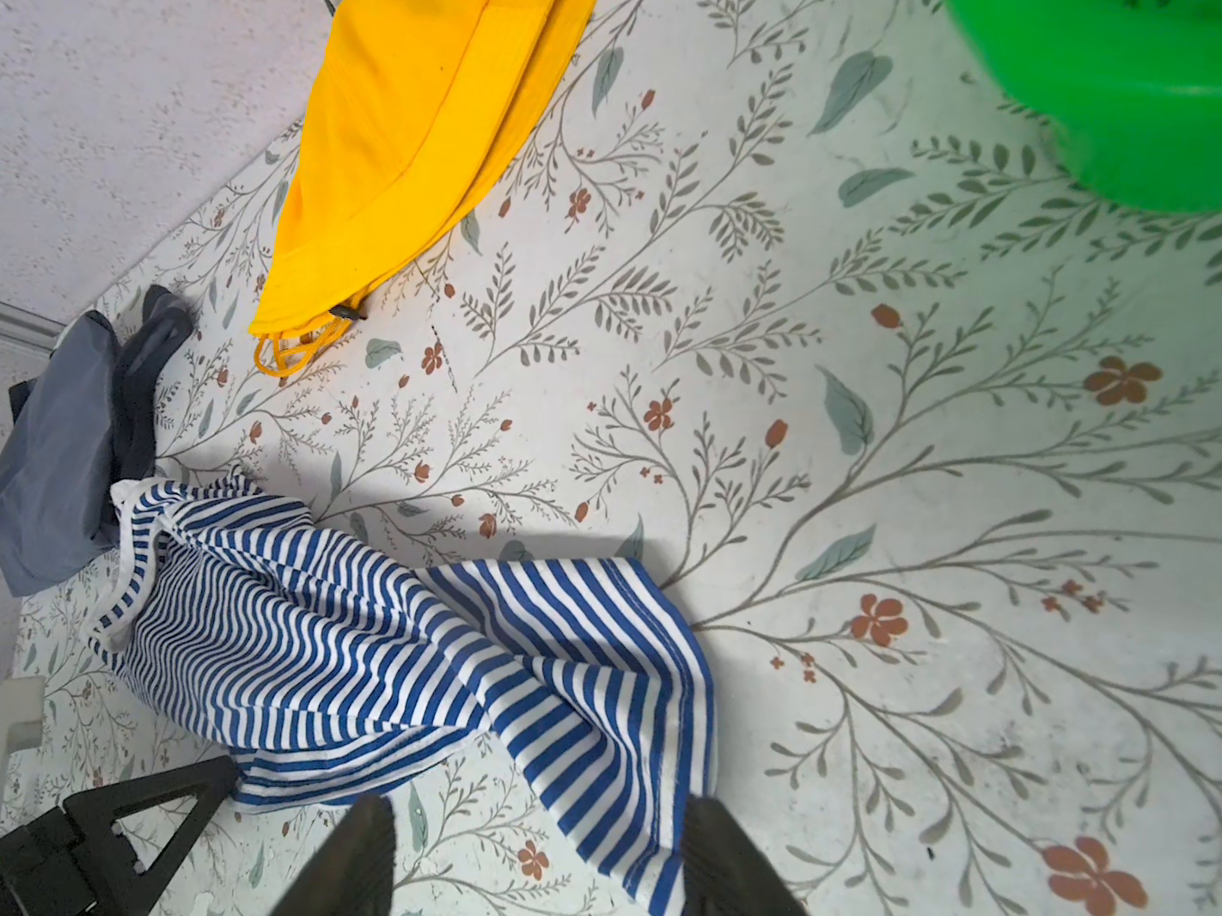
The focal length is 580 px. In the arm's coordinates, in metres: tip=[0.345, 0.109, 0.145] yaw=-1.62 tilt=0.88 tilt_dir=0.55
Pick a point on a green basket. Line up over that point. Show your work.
Green basket: at (1206, 101)
Going straight down, the gripper lands at: (754, 739)
Error right in the picture: about 0.107 m
Error up in the picture: about 0.114 m
Picture right, in the arm's axes = (cos(yaw), sin(yaw)) = (cos(-1.62), sin(-1.62)) = (-0.049, -0.999)
Picture up, in the arm's axes = (-sin(yaw), cos(yaw)) = (0.999, -0.049)
Move = error right * picture right + error up * picture up = 0.107 * (-0.049, -0.999) + 0.114 * (0.999, -0.049) = (0.109, -0.112) m
Goal = tip + move = (0.345, 0.109) + (0.109, -0.112) = (0.454, -0.003) m
Distance to move = sqrt(0.109^2 + (-0.112)^2) = 0.156 m
Lined up already (within 0.02 m)? 0.156 >= 0.02, so no
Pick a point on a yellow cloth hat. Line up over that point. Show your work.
Yellow cloth hat: at (437, 76)
Going straight down, the gripper lands at: (754, 739)
Error right in the picture: about -0.145 m
Error up in the picture: about 0.328 m
Picture right, in the arm's axes = (cos(yaw), sin(yaw)) = (cos(-1.62), sin(-1.62)) = (-0.049, -0.999)
Picture up, in the arm's axes = (-sin(yaw), cos(yaw)) = (0.999, -0.049)
Move = error right * picture right + error up * picture up = -0.145 * (-0.049, -0.999) + 0.328 * (0.999, -0.049) = (0.335, 0.129) m
Goal = tip + move = (0.345, 0.109) + (0.335, 0.129) = (0.680, 0.238) m
Distance to move = sqrt(0.335^2 + 0.129^2) = 0.359 m
Lined up already (within 0.02 m)? 0.359 >= 0.02, so no
